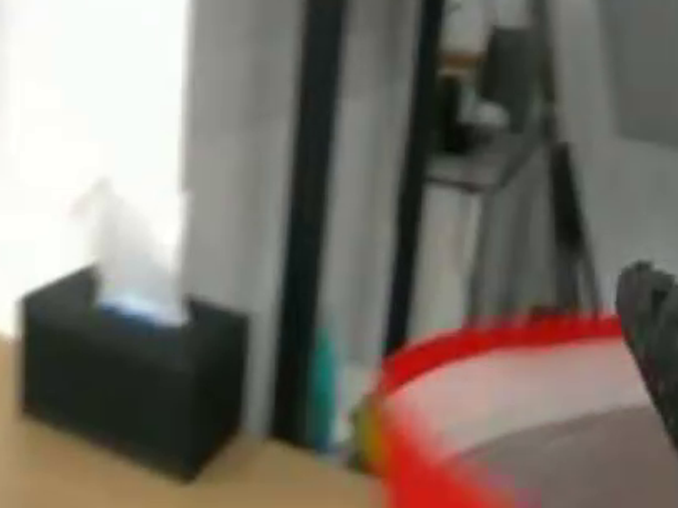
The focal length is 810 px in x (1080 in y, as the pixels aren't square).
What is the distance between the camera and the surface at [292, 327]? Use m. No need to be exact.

0.93

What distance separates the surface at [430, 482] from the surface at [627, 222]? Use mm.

2732

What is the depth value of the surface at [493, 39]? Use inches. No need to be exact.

98

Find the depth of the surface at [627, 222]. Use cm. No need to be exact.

276

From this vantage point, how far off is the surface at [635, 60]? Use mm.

1764

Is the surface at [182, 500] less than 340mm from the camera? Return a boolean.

False

